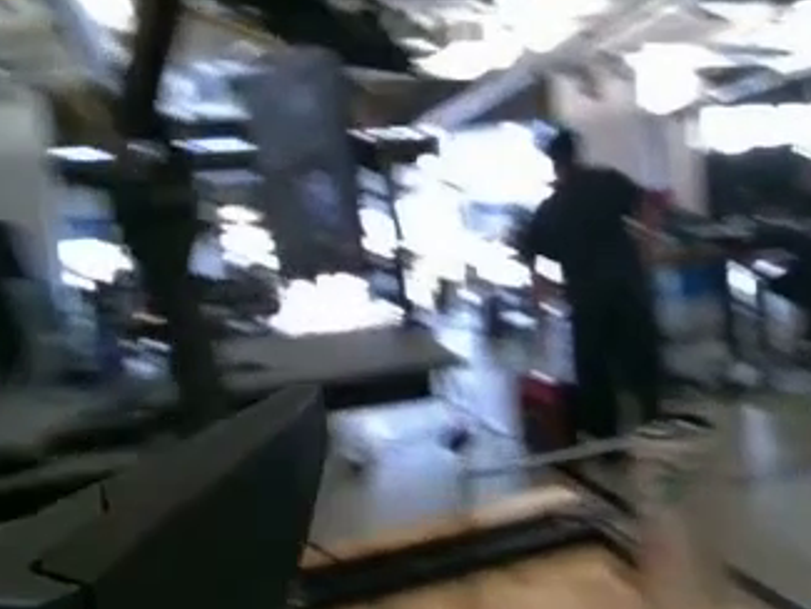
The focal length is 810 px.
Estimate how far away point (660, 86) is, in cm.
531.9
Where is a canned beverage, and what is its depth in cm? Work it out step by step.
Position in the image: (677, 517)
Edges: (639, 547), (721, 539)
Apparent size = √((721 − 639)² + (547 − 539)²) = 82 px
Physical size ≈ 5.4 cm
Distance from the camera = focal length × physical size / apparent size = 810 × 5.4 / 82 = 53.3 cm
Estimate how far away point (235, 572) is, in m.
0.080
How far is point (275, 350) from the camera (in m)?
1.462
